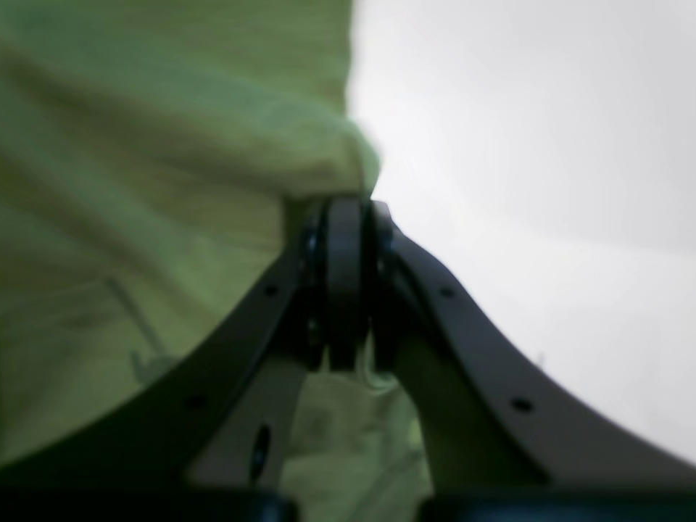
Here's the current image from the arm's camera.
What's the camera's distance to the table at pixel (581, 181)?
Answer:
roughly 17.6 centimetres
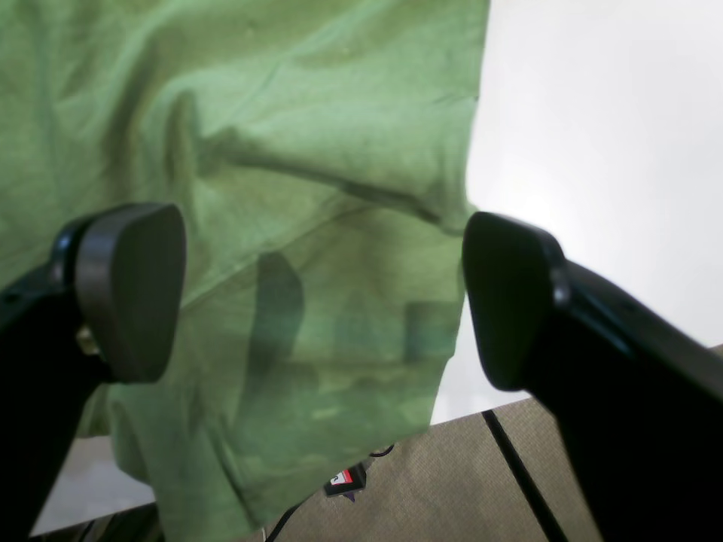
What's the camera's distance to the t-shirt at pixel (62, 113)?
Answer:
roughly 17.5 centimetres
